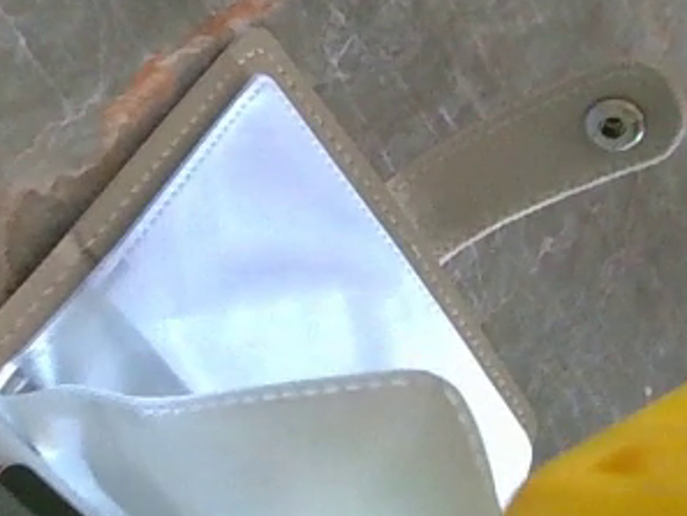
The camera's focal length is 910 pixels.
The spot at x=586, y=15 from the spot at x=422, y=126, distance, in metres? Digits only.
0.102

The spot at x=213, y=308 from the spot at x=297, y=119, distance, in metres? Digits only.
0.043

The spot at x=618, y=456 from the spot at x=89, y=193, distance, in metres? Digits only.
0.079

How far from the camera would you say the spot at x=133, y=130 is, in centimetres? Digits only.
13.8

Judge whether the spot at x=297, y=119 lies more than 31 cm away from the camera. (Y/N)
N

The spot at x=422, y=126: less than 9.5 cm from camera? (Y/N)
N

